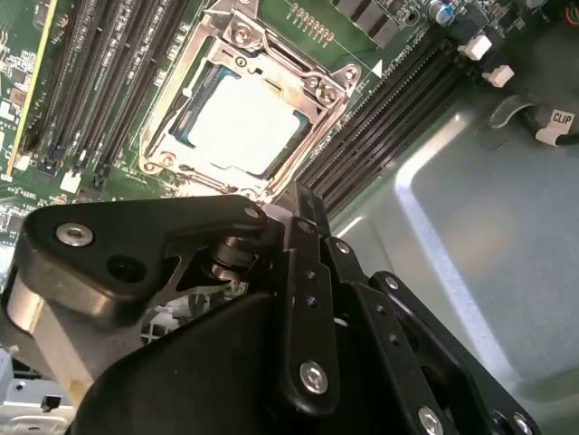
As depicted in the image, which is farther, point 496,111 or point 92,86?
point 496,111

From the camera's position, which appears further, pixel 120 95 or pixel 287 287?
pixel 120 95

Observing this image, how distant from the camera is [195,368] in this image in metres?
0.062

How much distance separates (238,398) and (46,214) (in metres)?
0.050

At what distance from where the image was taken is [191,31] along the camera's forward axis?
0.140m

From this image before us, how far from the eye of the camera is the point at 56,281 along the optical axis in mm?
63

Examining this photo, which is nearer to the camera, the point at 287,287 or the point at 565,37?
the point at 287,287

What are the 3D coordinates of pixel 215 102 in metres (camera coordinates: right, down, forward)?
(-0.032, -0.050, 0.156)

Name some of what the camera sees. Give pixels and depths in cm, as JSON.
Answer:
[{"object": "socket", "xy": [250, 109], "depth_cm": 16.1}]

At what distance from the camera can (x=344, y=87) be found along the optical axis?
16.4 cm

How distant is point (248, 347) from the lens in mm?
71

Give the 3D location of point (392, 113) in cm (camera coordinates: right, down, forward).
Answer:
(5.2, -5.2, 18.0)

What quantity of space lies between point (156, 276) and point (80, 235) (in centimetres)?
1.7

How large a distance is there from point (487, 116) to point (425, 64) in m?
0.043

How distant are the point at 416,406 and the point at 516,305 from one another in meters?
0.098

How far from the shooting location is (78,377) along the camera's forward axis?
6.2 cm

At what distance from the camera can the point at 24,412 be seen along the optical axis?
7.17 inches

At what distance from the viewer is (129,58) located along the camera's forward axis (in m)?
0.143
